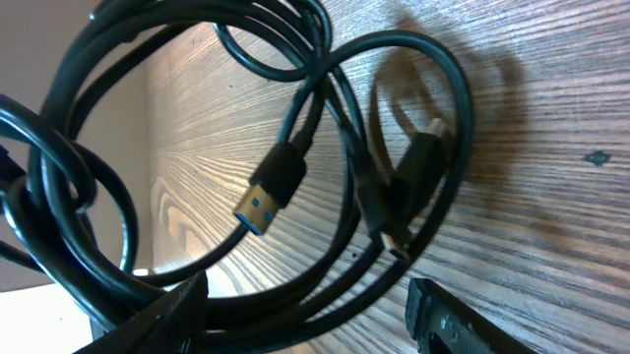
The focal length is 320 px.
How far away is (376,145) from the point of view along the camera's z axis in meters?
0.158

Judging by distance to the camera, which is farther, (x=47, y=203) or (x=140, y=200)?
(x=140, y=200)

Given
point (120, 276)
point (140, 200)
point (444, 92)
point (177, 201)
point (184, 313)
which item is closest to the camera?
point (184, 313)

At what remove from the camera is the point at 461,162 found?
11.6 cm

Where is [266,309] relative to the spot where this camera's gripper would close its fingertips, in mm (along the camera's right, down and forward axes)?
(-16, 12, 17)

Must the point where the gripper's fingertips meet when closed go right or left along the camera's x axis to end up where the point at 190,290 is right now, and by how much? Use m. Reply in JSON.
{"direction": "left", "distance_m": 0.031}

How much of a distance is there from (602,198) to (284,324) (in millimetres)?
103

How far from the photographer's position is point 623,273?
0.086 metres

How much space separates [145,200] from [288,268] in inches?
24.94

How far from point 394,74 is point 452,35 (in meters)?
0.030

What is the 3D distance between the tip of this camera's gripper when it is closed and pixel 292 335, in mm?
23

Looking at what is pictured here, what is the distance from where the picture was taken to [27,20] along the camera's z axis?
60.5 centimetres

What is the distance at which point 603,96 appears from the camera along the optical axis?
0.088 metres

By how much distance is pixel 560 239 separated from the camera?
9.8 centimetres

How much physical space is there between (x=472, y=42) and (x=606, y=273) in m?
0.085

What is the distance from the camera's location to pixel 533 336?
0.105m

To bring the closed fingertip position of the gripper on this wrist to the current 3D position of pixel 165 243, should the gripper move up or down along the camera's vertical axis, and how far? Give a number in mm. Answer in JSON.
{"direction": "down", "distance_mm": 98}

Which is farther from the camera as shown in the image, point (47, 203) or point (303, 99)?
point (303, 99)

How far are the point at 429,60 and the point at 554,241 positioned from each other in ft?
0.265

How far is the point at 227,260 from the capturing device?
34.1cm

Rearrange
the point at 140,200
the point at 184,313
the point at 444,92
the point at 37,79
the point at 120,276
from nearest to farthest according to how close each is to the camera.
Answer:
the point at 184,313
the point at 120,276
the point at 444,92
the point at 37,79
the point at 140,200

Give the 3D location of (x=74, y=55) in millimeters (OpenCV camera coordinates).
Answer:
(-81, -41, 108)

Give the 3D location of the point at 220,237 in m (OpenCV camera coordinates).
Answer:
(-0.101, 0.068, 0.356)

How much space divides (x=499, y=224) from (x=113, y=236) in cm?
78.9

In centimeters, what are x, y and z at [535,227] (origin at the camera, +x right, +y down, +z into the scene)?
(7.3, 1.7, 10.3)

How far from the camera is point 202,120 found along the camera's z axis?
39.0cm
